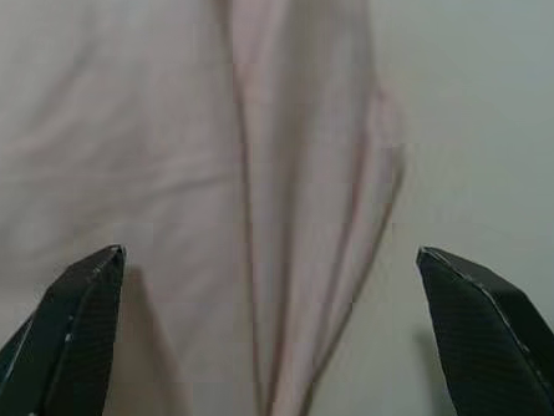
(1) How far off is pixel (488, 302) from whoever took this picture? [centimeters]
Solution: About 9 cm
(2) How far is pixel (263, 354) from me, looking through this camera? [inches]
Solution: About 5 in
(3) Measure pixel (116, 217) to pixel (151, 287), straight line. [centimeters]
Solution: About 2 cm
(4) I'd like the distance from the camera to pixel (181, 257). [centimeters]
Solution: About 13 cm
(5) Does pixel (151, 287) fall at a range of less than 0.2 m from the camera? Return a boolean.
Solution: True
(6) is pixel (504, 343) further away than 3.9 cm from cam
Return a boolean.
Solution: True
